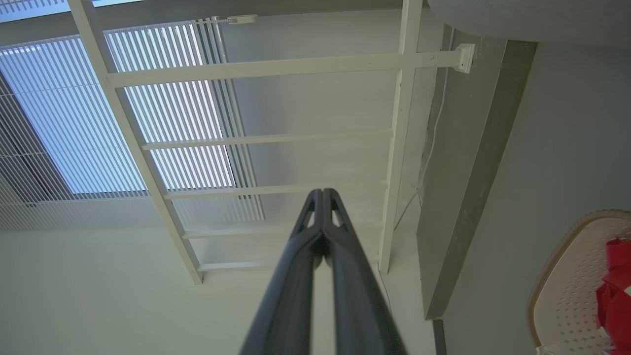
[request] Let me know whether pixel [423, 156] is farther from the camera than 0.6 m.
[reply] yes
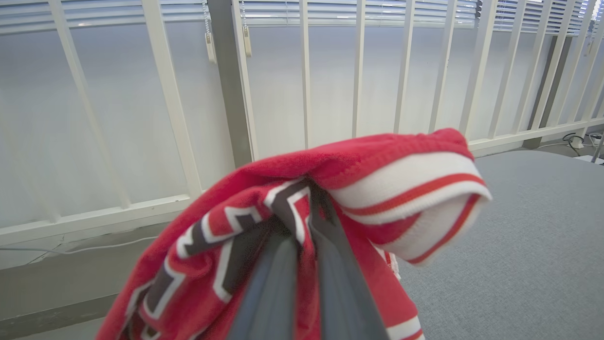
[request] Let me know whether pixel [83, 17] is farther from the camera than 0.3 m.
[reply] yes
